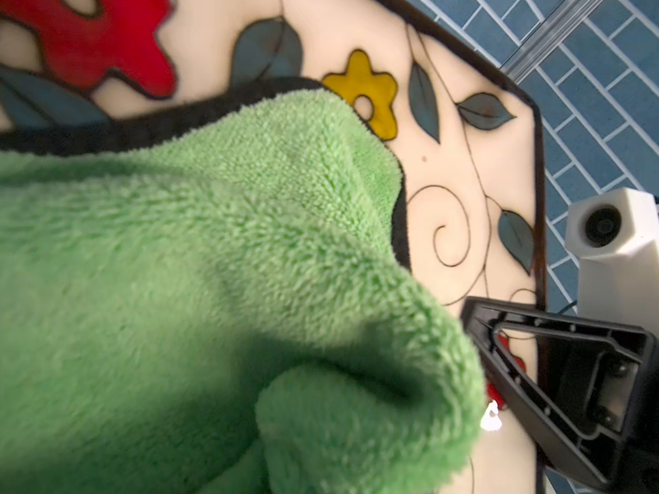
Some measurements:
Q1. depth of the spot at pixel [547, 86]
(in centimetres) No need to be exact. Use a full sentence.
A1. The range from the camera to the spot at pixel [547, 86] is 60 centimetres.

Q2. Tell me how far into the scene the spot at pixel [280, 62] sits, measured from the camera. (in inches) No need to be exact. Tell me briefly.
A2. The depth of the spot at pixel [280, 62] is 4 inches.

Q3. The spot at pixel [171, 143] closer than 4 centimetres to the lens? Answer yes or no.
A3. no

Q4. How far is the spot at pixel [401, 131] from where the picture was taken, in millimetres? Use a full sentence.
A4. The spot at pixel [401, 131] is at a depth of 132 millimetres.

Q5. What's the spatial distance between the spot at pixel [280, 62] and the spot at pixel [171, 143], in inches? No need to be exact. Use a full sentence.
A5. The spot at pixel [171, 143] lies at a distance from the spot at pixel [280, 62] of about 2 inches.

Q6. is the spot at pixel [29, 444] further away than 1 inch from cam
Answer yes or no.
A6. yes

